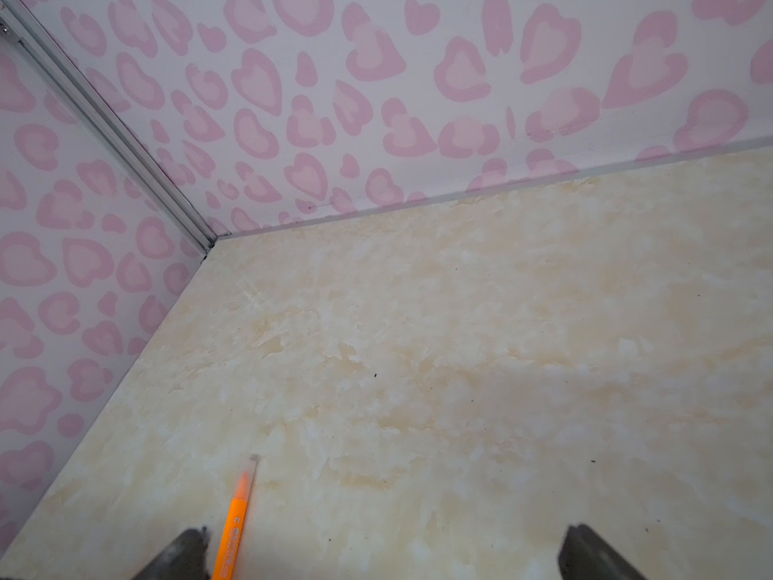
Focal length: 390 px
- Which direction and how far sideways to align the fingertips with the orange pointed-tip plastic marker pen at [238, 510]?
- left 12.9cm
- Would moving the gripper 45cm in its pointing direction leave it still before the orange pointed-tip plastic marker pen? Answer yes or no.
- no
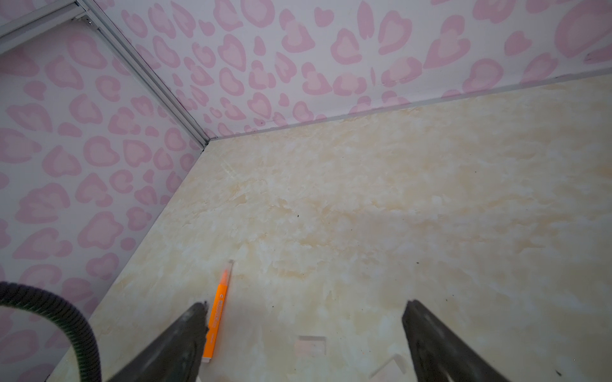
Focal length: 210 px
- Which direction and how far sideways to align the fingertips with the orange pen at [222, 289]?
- left 13.3cm
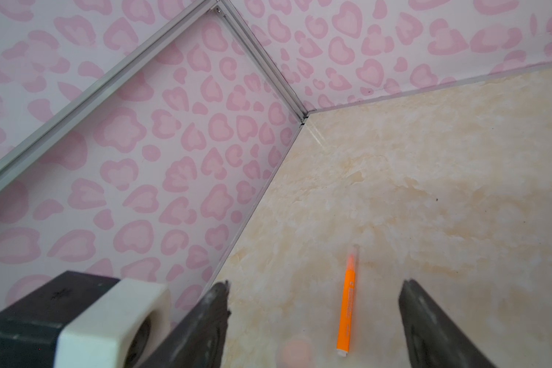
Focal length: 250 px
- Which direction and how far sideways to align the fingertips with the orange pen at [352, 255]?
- right 6.8cm
